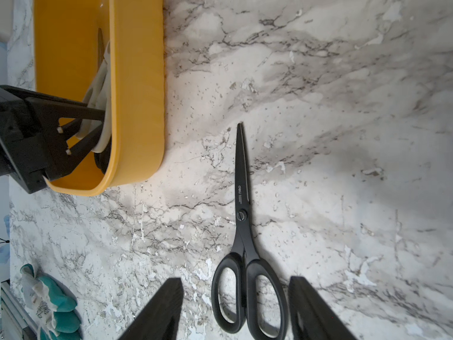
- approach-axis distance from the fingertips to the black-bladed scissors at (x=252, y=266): 5.6 cm
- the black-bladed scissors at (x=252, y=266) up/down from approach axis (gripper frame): 5.0 cm down
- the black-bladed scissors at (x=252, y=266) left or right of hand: Right
